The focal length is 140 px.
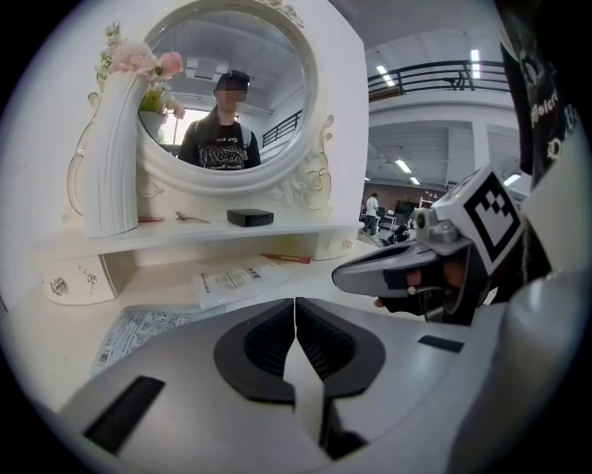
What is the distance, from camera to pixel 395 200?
190.66 inches

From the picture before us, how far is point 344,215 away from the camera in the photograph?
1.838 ft

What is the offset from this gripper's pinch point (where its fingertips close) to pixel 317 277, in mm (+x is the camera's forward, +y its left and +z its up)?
(152, -35, -29)

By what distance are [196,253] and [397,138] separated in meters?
3.995

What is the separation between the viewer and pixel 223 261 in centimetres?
26.8

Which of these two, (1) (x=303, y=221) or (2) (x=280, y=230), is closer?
(2) (x=280, y=230)

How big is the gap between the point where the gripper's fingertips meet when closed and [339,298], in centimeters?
12.7

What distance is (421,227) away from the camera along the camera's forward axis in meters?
0.123

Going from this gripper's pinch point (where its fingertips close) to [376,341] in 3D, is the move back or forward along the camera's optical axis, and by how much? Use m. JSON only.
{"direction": "back", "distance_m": 0.059}

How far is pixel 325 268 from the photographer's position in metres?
0.301

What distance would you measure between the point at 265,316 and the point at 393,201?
6395 mm

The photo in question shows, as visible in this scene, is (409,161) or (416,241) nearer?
(416,241)

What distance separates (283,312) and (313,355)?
0.127ft

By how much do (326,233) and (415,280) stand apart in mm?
223

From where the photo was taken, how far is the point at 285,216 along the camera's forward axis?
36.3 centimetres

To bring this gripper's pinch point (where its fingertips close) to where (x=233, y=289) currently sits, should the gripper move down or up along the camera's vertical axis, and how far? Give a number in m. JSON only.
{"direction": "down", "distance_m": 0.031}

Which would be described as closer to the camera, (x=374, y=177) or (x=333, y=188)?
(x=333, y=188)

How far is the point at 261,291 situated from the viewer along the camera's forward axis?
20.4 centimetres

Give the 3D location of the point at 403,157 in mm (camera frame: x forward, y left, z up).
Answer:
(3331, -3323, 2363)

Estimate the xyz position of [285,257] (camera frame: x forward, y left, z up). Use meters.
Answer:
(0.314, 0.023, -0.053)

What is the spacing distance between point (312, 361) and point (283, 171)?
1.118 ft

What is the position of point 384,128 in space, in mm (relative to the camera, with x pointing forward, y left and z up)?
(2034, -1713, 2058)

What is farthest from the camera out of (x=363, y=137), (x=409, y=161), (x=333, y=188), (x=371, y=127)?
(x=409, y=161)

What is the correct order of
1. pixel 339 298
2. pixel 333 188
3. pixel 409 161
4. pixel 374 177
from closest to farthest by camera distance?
pixel 339 298, pixel 333 188, pixel 409 161, pixel 374 177

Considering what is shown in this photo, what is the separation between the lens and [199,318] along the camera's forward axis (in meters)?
0.132

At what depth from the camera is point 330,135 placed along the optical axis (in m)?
0.370
